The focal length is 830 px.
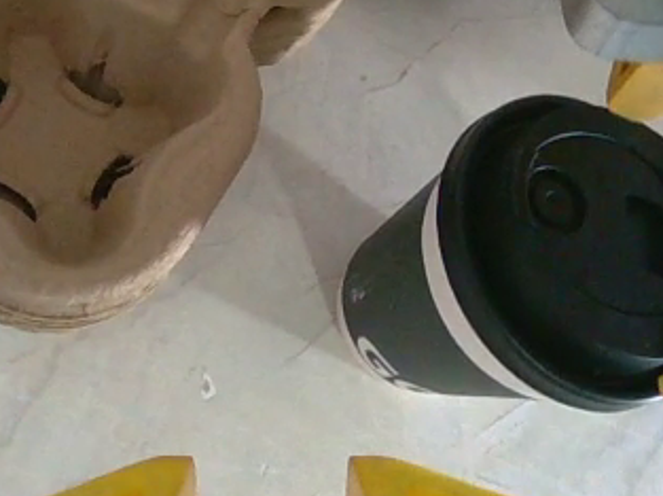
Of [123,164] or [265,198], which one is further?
[265,198]

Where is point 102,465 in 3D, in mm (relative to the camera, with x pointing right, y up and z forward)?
(-77, -73, 280)

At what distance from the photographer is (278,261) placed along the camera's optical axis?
0.321 metres

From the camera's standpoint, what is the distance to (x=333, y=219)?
1.098 feet

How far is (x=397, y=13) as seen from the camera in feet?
1.217

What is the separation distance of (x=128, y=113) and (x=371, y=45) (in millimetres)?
134

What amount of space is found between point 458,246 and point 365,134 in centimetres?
15.0

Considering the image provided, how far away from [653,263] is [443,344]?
0.060 m

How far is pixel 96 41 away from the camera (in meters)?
0.249

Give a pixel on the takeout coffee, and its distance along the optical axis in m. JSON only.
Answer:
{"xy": [566, 249], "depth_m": 0.217}

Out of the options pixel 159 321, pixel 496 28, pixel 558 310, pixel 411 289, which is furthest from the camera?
pixel 496 28

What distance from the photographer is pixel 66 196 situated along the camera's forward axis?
0.839 feet

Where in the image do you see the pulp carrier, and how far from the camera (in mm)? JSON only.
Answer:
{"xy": [56, 132], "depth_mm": 260}

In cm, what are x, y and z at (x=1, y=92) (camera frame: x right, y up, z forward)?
(-10.5, 4.9, 25.5)

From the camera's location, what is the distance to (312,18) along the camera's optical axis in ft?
0.878

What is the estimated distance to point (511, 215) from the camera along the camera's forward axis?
8.43 inches

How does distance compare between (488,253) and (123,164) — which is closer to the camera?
(488,253)

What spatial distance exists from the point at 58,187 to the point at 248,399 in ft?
0.342

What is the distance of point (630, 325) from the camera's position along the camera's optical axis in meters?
0.216
